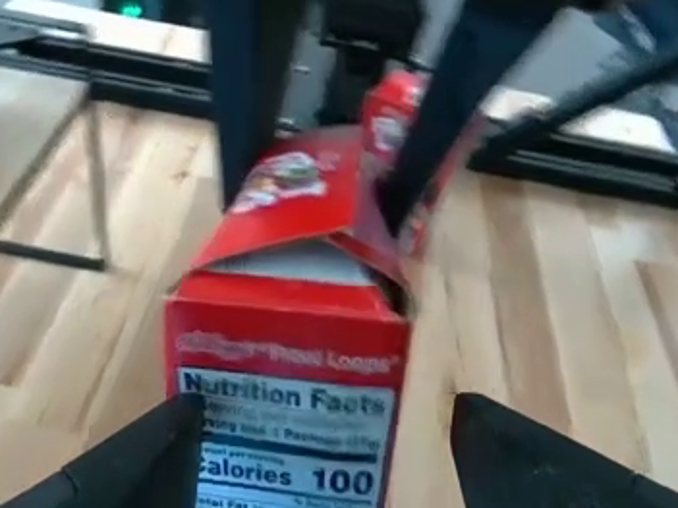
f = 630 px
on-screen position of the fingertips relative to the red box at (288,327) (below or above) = below
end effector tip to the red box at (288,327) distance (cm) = 2.1
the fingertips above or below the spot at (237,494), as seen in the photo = above
